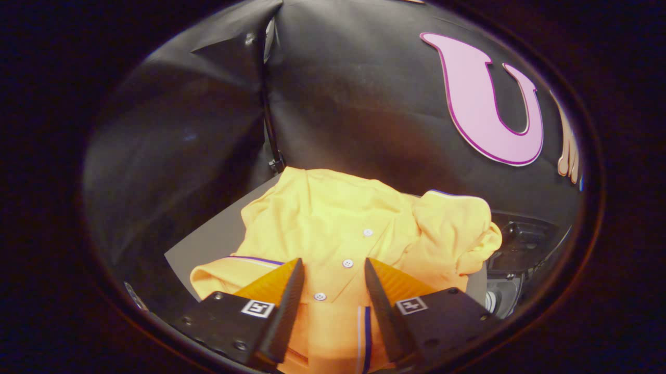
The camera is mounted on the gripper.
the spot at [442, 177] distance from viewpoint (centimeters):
26.8
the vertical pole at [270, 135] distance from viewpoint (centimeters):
37.1
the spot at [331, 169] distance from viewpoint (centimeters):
37.1
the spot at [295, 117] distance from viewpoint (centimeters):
32.1
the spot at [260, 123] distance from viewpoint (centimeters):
33.1
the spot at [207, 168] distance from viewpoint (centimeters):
24.7
